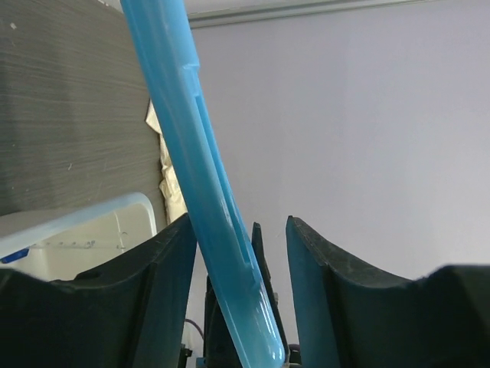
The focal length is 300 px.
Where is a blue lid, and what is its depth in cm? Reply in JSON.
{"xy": [158, 23], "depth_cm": 9.8}
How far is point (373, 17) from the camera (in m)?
0.72
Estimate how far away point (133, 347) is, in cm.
6.9
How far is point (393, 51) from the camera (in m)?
0.73
